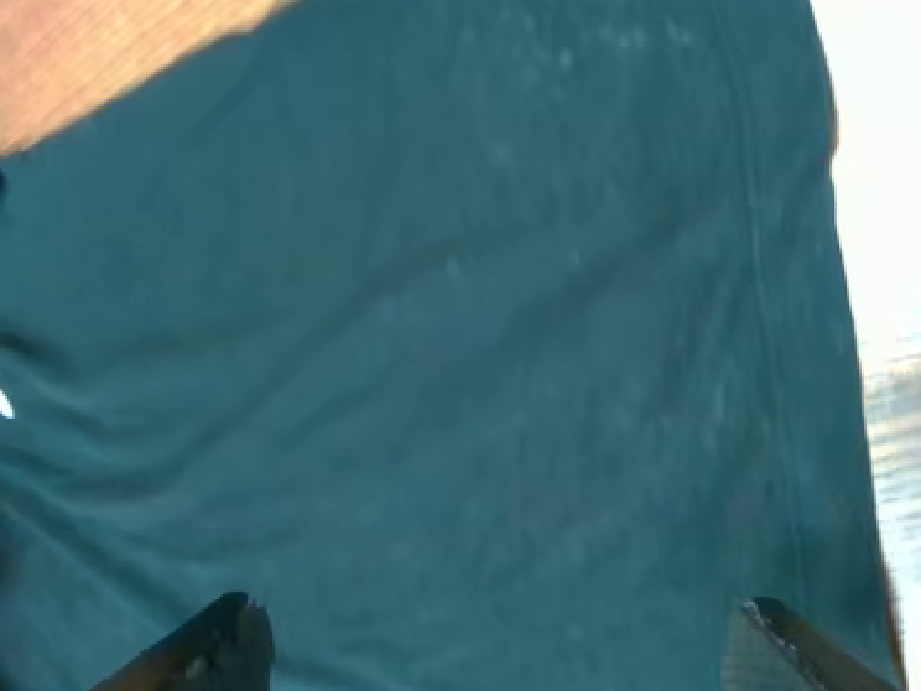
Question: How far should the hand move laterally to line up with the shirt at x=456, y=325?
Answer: 1.5 cm left

